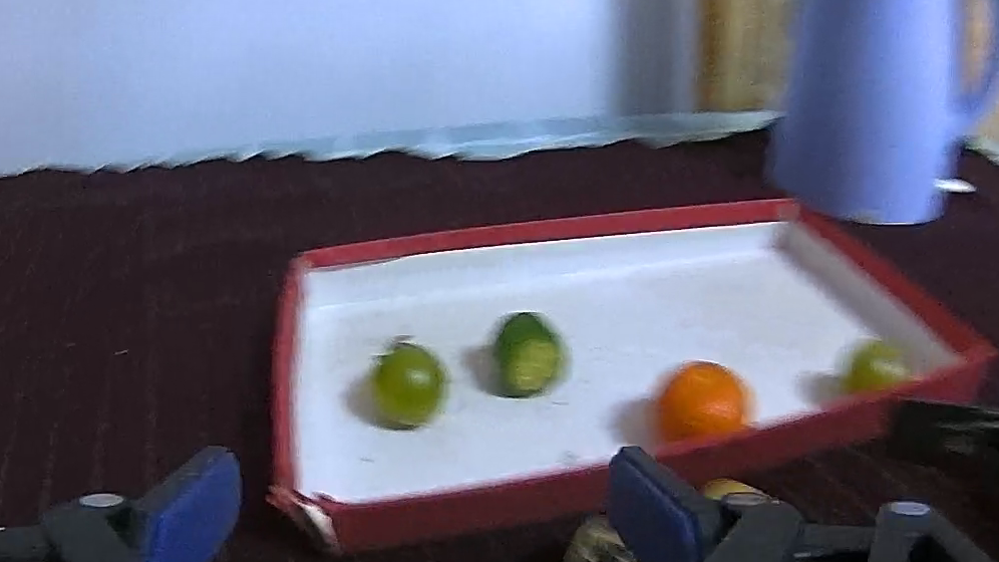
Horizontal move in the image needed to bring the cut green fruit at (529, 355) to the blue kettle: right.
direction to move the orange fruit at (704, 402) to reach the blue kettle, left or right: right
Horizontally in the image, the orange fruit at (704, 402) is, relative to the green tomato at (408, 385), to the right.
